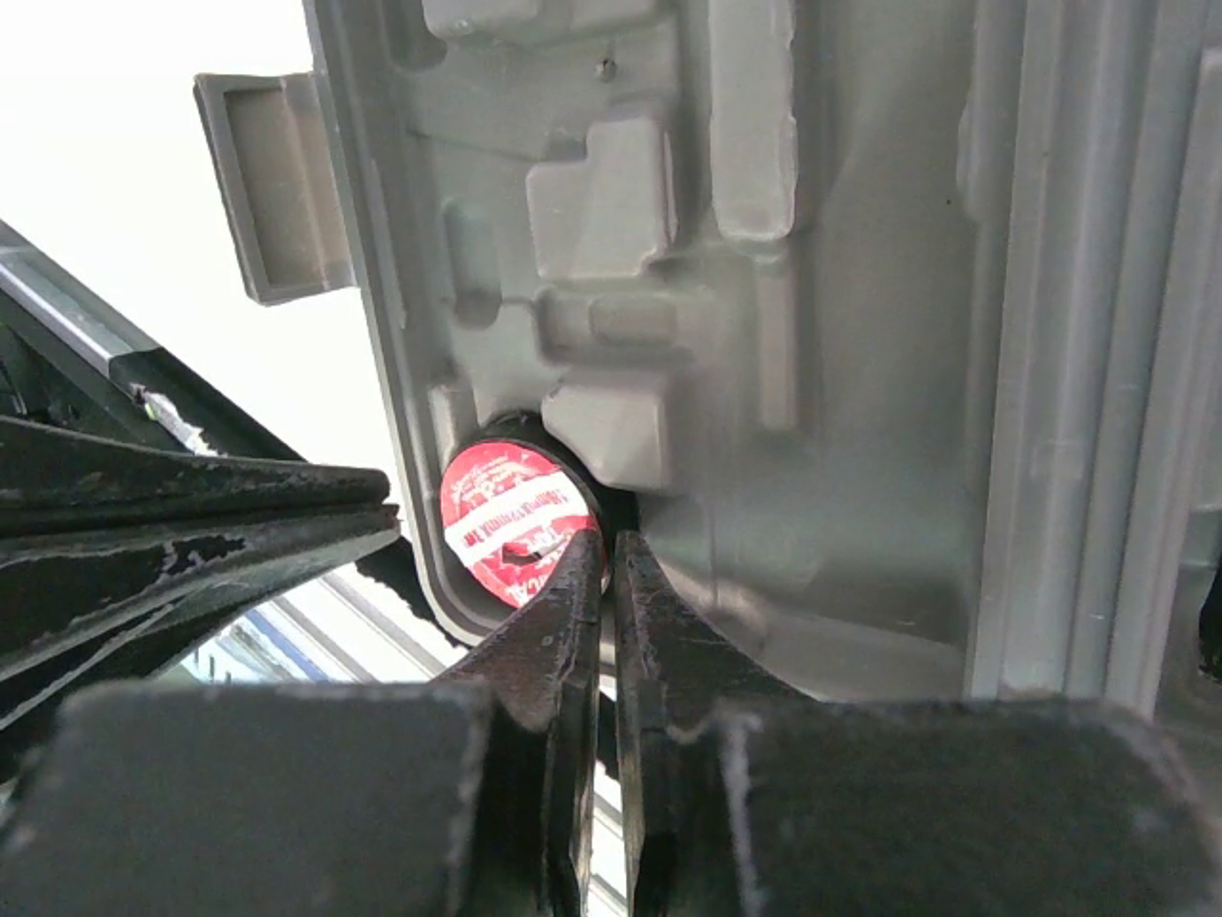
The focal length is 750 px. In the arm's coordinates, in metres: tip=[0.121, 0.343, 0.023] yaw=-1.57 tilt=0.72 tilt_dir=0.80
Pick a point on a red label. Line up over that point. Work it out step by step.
Red label: at (516, 511)
Spot straight below the gripper: (607, 542)
Error right in the picture: about -0.020 m
Error up in the picture: about 0.004 m
Picture right, in the arm's axes = (cos(yaw), sin(yaw)) = (cos(-1.57), sin(-1.57)) = (0.001, -1.000)
Picture up, in the arm's axes = (-sin(yaw), cos(yaw)) = (1.000, 0.001)
Move = error right * picture right + error up * picture up = -0.020 * (0.001, -1.000) + 0.004 * (1.000, 0.001) = (0.004, 0.020) m
New position = tip + move = (0.121, 0.343) + (0.004, 0.020) = (0.125, 0.363) m
Length of the move = sqrt(0.004^2 + 0.020^2) = 0.02040 m
Lined up before the move (within 0.02 m)? 0.02040 >= 0.02, so no
